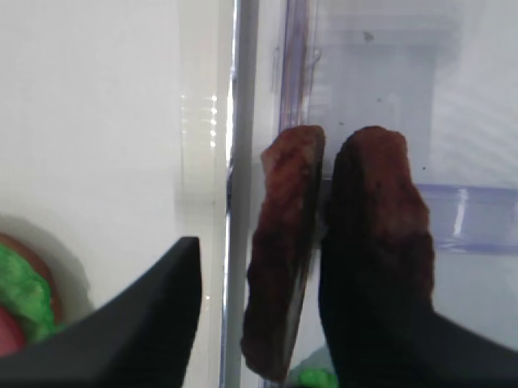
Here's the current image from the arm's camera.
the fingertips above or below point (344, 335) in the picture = above
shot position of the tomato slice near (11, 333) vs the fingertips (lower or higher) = lower
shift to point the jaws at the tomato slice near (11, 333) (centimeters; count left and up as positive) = +11, -6
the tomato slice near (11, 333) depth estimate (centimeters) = 18
